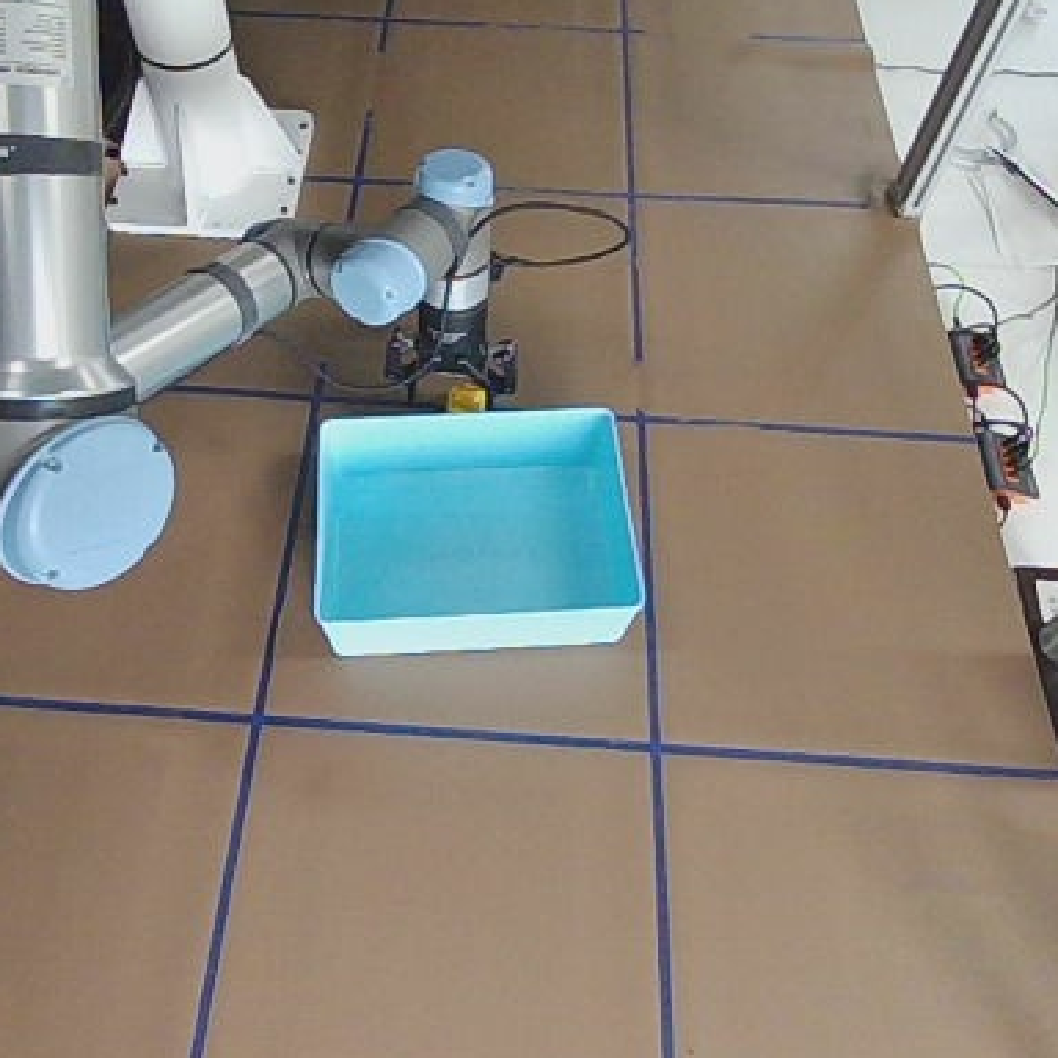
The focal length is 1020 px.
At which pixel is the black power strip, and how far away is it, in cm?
(1004, 450), 128.7 cm
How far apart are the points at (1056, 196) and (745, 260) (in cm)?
60.3
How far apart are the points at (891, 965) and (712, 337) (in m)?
0.726
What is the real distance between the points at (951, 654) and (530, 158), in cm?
88.0
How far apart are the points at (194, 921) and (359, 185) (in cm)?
98.8
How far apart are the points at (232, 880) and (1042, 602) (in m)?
0.910
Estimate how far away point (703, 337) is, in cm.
131.3
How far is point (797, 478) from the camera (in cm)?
119.2
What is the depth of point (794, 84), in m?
1.622
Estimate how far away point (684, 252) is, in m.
1.400
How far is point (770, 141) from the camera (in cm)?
153.4
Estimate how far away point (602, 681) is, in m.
1.047
